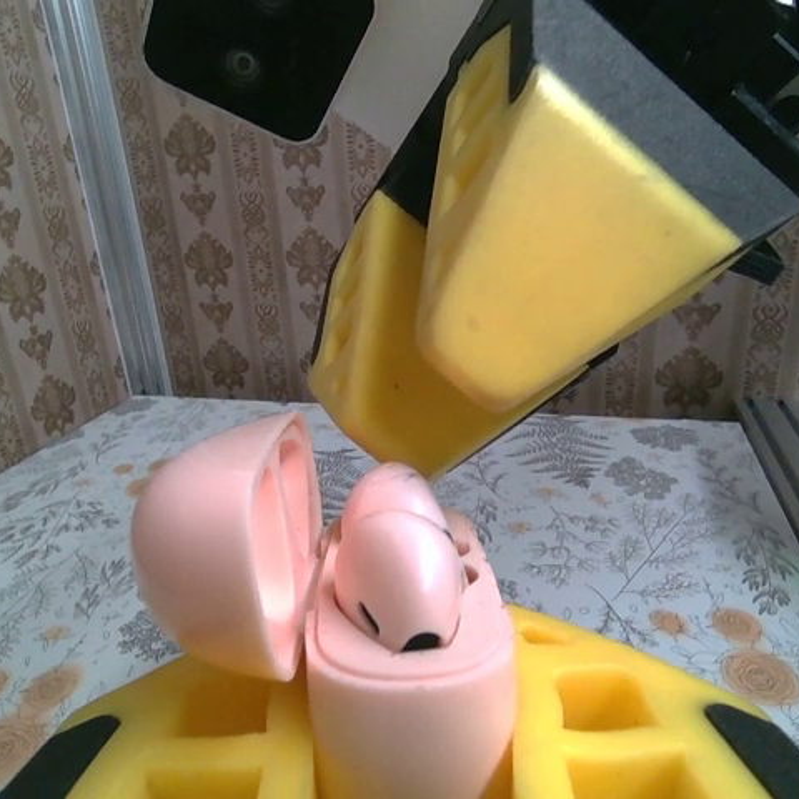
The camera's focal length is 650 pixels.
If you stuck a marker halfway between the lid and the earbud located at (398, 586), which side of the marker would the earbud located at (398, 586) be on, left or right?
right
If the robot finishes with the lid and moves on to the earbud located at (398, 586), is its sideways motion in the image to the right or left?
right
